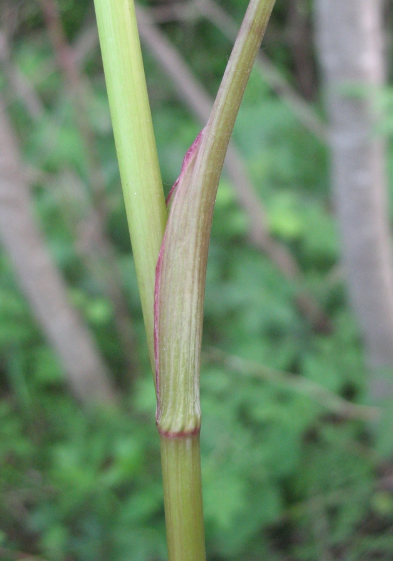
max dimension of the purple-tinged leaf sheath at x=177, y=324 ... 4.3 cm
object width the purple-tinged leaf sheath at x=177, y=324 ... 0.6 cm
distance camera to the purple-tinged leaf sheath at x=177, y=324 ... 11.6 cm
